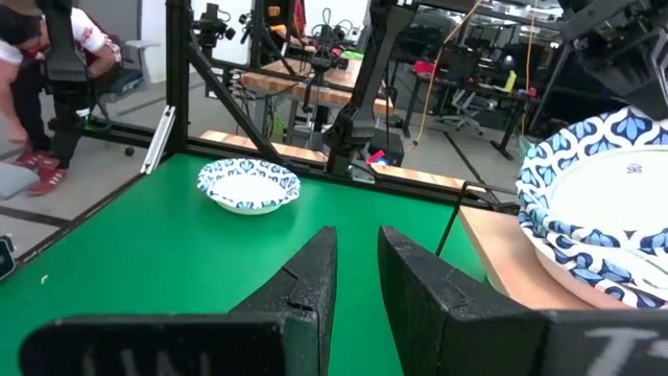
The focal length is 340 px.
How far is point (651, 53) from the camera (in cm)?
31.3
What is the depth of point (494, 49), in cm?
330.2
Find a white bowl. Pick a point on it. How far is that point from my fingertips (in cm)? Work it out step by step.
Where the fingertips would meet: at (367, 246), depth: about 10.9 cm
White bowl: at (252, 186), depth: about 69.7 cm
Ahead = object depth - fingertip depth = 69.7 - 10.9 = 58.8 cm
Right of the fingertips: about -17.8 cm
Down from the fingertips: about -2.3 cm
Total distance = sqrt(ahead^2 + right^2 + down^2) = sqrt(58.8^2 + (-17.8)^2 + (-2.3)^2) = 61.5 cm
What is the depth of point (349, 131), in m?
0.71
